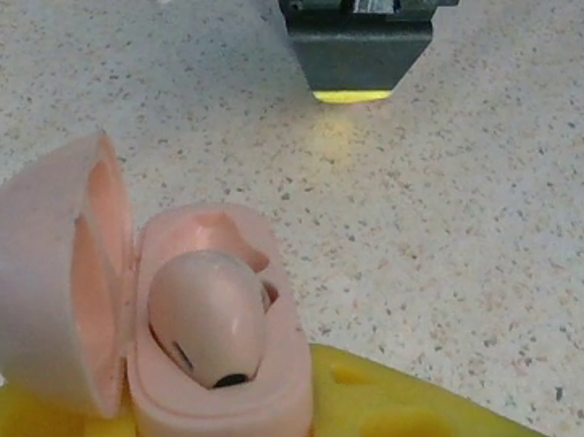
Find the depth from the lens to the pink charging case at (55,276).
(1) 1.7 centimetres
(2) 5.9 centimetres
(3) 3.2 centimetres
(2)

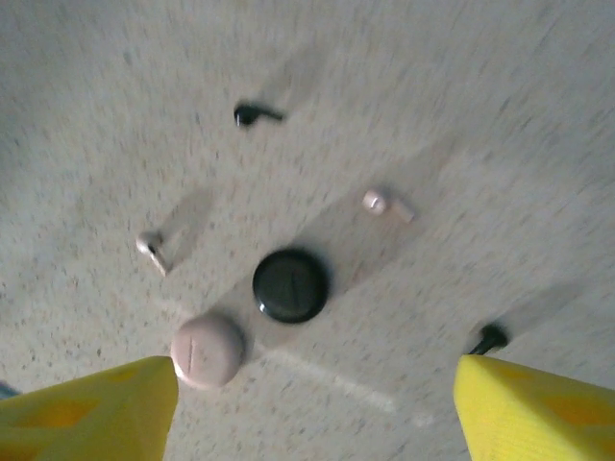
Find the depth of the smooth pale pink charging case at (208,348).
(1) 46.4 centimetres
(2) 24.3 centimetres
(2)

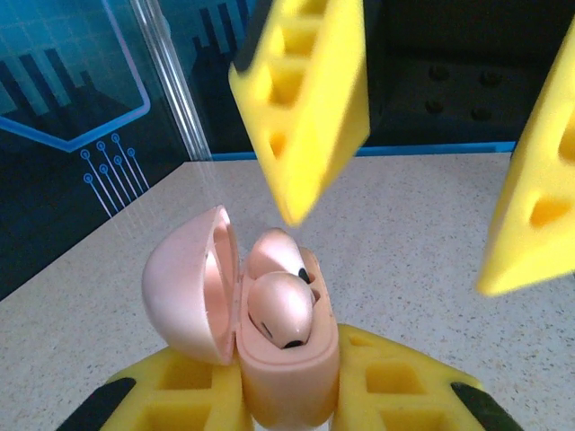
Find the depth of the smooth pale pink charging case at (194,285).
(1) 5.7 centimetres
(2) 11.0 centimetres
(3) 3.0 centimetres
(1)

